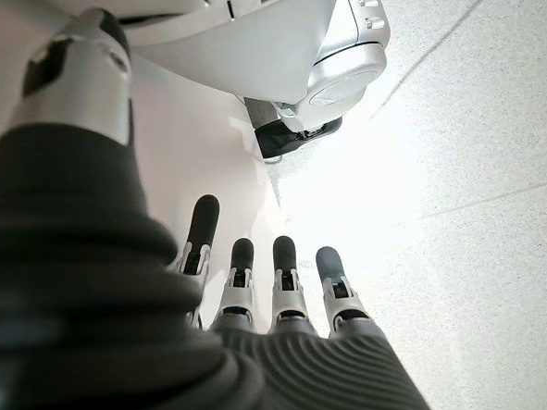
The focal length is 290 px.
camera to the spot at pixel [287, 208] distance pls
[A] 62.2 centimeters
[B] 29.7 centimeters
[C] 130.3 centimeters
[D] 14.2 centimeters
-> A
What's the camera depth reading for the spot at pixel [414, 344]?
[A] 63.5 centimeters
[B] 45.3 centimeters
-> A
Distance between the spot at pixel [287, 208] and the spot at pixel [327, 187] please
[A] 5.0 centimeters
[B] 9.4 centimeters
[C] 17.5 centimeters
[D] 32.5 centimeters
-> B
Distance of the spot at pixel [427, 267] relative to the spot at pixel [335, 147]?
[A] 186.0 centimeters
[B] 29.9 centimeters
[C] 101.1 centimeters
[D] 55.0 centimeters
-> B
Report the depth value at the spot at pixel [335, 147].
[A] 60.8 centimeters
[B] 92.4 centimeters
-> A
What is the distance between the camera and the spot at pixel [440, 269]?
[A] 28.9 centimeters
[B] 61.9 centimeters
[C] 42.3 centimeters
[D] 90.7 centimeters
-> B
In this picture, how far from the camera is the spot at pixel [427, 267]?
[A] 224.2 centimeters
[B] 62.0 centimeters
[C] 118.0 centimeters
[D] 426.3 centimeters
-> B
